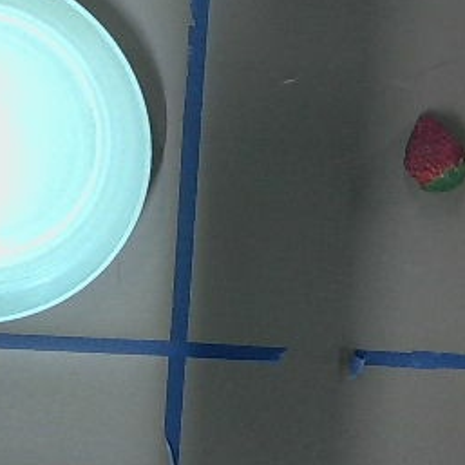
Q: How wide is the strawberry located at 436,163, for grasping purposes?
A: 3.6 centimeters
